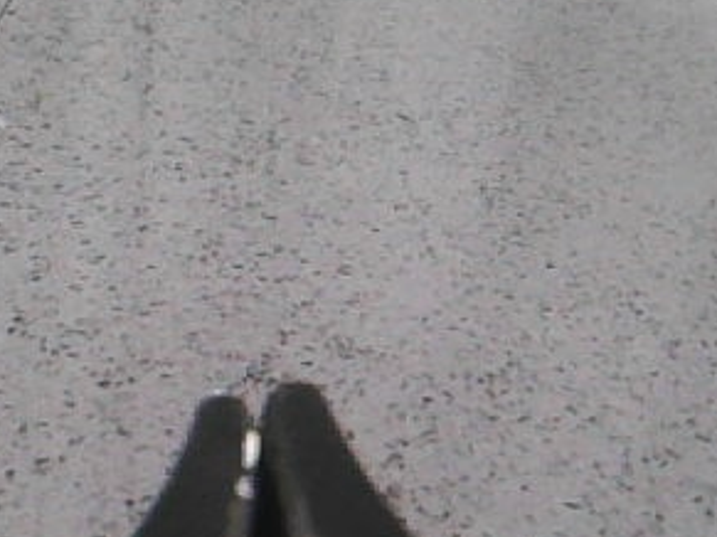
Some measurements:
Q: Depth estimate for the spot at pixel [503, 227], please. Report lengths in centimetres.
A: 31.3 centimetres
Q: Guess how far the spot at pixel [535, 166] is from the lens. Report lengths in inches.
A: 13.7 inches
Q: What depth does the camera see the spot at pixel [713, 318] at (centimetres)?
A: 30.0 centimetres
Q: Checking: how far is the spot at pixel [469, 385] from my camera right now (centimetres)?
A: 25.5 centimetres
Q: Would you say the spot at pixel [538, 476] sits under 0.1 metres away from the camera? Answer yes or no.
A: no
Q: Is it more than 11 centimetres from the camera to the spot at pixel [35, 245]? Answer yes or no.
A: yes
